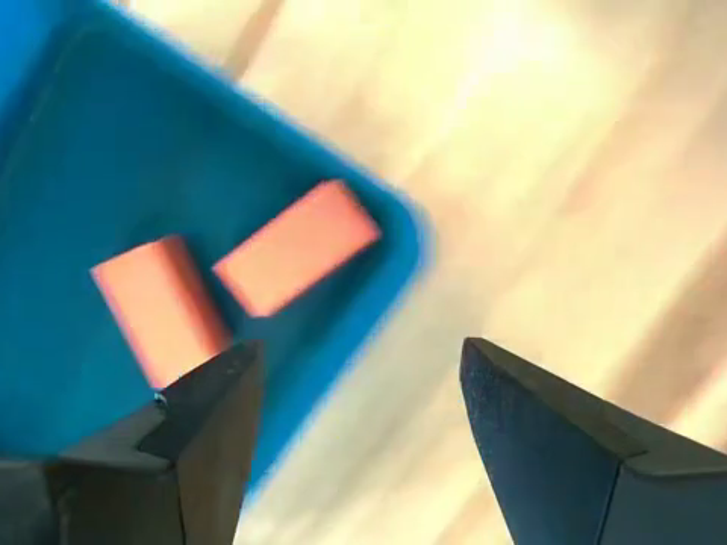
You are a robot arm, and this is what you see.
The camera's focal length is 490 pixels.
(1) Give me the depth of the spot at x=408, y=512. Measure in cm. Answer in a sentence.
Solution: The spot at x=408, y=512 is at a depth of 26.2 centimeters.
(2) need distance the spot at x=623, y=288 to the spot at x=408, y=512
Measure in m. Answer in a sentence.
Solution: The direct distance between the spot at x=623, y=288 and the spot at x=408, y=512 works out to 0.158 meters.
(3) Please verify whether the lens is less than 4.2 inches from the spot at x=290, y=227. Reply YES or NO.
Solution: NO
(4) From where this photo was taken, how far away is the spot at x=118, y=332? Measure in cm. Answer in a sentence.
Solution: The camera is separated from the spot at x=118, y=332 by 23.7 centimeters.
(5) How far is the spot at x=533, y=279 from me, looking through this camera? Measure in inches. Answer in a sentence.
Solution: The spot at x=533, y=279 sits 9.4 inches from the camera.
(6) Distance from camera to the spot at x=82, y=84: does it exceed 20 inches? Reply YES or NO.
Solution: NO
